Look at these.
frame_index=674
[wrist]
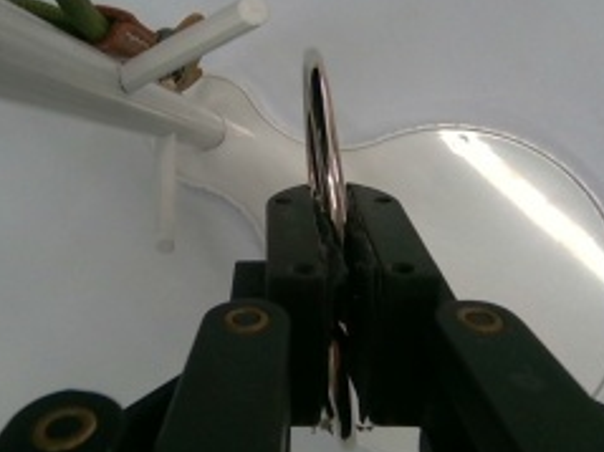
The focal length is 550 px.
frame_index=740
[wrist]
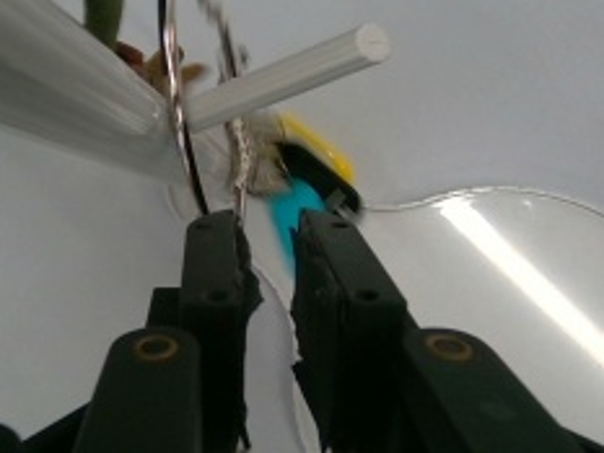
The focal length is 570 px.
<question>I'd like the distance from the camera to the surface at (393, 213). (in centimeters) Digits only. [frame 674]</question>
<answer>10.2</answer>
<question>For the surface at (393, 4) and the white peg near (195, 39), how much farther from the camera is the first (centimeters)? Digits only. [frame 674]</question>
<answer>14.4</answer>
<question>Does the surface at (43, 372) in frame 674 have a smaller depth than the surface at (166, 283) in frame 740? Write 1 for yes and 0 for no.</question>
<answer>0</answer>
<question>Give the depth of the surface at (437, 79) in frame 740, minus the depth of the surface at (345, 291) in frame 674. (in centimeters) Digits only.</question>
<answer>16.4</answer>
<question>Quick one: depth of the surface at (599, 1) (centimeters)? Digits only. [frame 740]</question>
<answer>25.6</answer>
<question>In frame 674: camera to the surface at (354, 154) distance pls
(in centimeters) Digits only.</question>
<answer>27.3</answer>
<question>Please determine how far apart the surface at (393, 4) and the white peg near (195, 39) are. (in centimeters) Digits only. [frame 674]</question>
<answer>17.4</answer>
